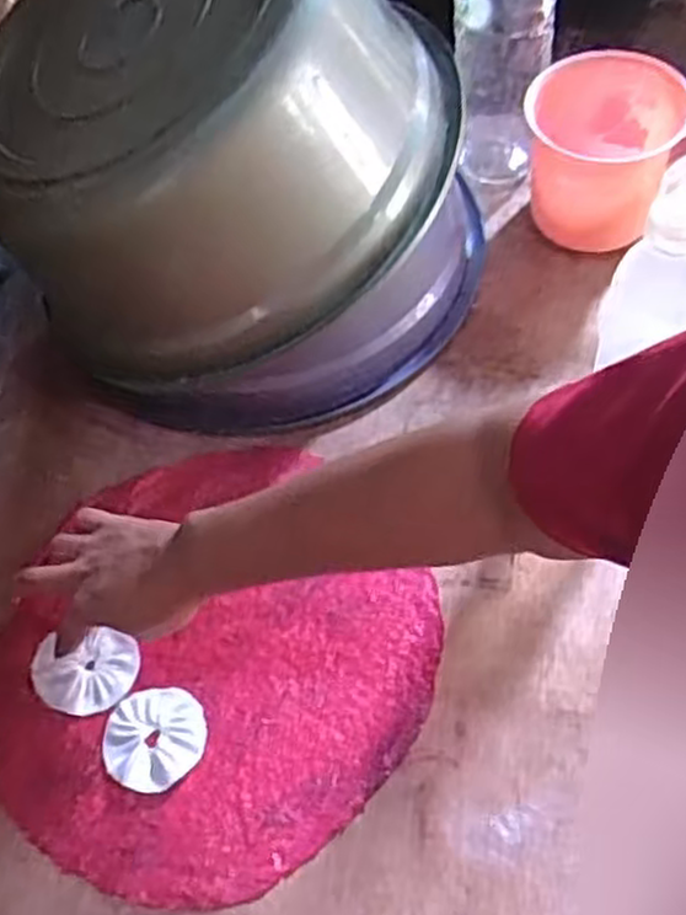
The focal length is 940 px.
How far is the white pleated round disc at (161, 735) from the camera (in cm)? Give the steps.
Opposite edges: (154, 689), (154, 795)
Real size ≈ 7.6 cm
Size in the image = 795 - 689 = 106 px
Distance = focal length × real size / size in the image = 940 × 7.6 / 106 = 67.4 cm
